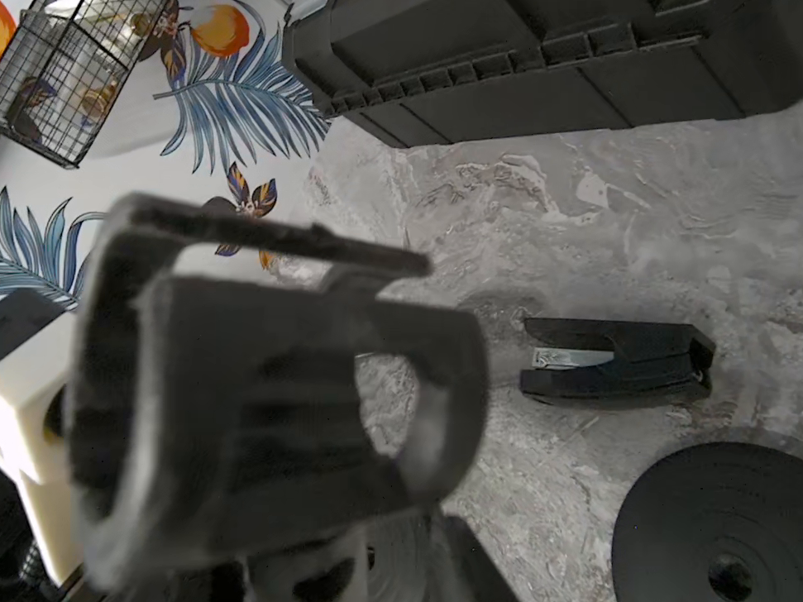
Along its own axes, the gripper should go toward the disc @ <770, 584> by 19 cm right and 15 cm down.
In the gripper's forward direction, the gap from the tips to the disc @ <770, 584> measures 9 cm.
